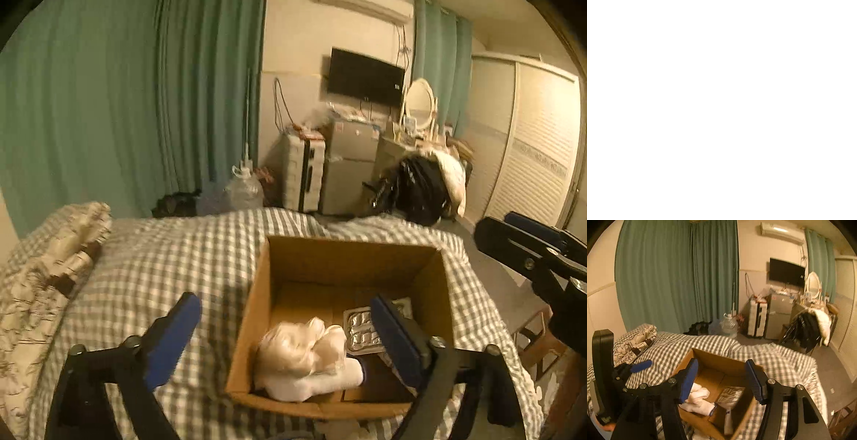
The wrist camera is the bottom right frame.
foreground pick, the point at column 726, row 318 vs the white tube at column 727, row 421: The white tube at column 727, row 421
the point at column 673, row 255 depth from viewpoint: 1.15 meters
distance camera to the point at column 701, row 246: 1.57 meters
